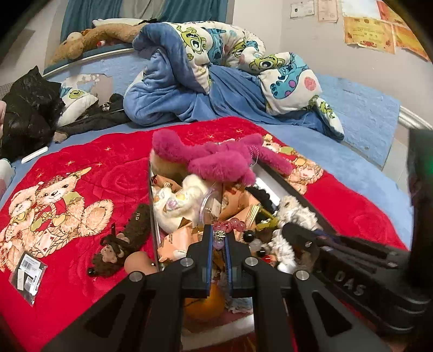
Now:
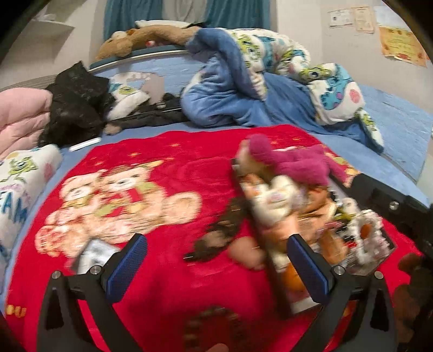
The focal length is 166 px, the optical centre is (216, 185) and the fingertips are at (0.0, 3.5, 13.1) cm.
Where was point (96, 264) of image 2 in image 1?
[28, 277]
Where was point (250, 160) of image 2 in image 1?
[158, 160]
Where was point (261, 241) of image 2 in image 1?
[156, 256]
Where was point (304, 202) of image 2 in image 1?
[213, 207]
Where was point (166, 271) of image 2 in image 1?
[72, 286]
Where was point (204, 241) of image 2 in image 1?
[101, 255]
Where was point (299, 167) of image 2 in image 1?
[209, 163]
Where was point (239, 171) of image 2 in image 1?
[151, 173]
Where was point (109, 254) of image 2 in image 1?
[34, 268]
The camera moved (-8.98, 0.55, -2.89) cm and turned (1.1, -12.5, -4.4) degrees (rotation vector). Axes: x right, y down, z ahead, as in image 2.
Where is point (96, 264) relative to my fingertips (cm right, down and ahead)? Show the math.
Match in image 1: (28, 277)
Lens distortion: too large to triangulate
Estimated depth ≈ 15.9 cm
Right of the camera ≈ -16.0 cm
Down from the camera ≈ 10.4 cm
From the fingertips = (right, down, depth) − fingertips = (-16.0, 10.4, 15.9) − (0.0, 3.5, 13.1) = (-16.0, 6.9, 2.8) cm
Between the fingers? no
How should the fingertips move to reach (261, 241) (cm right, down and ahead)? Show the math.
Match in image 1: (156, 256)
Lens distortion: too large to triangulate
Estimated depth ≈ 19.5 cm
Right of the camera ≈ 5.5 cm
Down from the camera ≈ 6.9 cm
From the fingertips = (right, down, depth) − fingertips = (5.5, 6.9, 19.5) − (0.0, 3.5, 13.1) = (5.5, 3.4, 6.4) cm
Between the fingers? no
